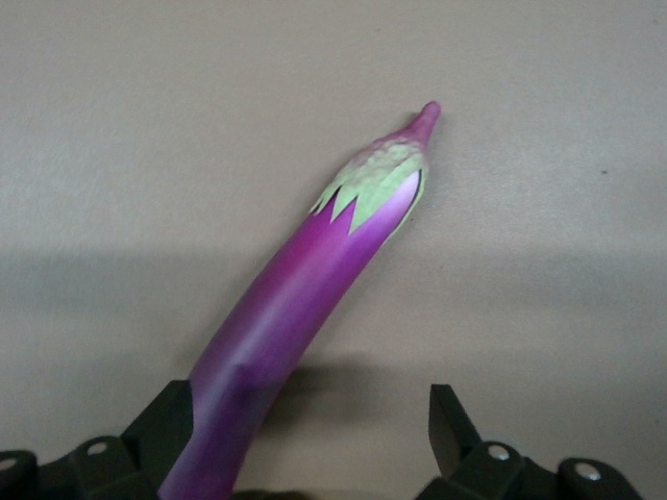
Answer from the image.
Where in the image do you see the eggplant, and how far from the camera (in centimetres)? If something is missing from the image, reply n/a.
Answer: 302,302, 17 cm
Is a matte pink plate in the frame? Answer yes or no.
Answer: No
